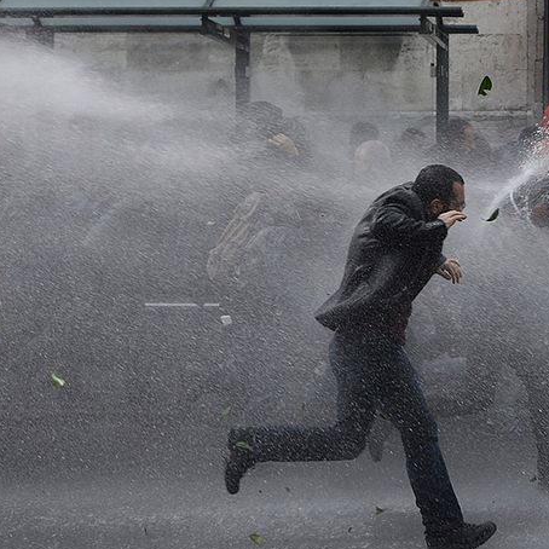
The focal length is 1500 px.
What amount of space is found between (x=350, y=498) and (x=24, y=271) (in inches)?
110

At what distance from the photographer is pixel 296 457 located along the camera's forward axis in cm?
625

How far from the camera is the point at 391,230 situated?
236 inches

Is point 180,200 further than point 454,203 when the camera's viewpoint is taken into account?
Yes

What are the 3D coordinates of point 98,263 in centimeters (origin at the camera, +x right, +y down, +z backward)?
(-101, -7, -858)

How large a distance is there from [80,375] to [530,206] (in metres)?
2.94

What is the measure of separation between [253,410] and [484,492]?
1.64m

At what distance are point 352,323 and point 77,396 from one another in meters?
2.91

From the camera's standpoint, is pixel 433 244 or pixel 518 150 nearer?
pixel 433 244

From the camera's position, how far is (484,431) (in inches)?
304

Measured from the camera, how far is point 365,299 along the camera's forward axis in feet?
20.0

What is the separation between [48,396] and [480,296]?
2.60 metres

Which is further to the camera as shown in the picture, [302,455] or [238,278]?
[238,278]

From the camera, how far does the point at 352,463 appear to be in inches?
292

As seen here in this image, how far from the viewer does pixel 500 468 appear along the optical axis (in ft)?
23.8

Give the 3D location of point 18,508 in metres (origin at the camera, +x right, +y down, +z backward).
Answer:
(-1.13, 1.03, -6.62)

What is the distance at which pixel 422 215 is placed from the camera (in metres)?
6.12

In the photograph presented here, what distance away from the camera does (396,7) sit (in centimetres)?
941

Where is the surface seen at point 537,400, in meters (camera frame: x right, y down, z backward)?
(1.25, 0.60, -7.10)

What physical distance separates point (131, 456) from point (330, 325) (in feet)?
5.92

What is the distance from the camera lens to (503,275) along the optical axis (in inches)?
304
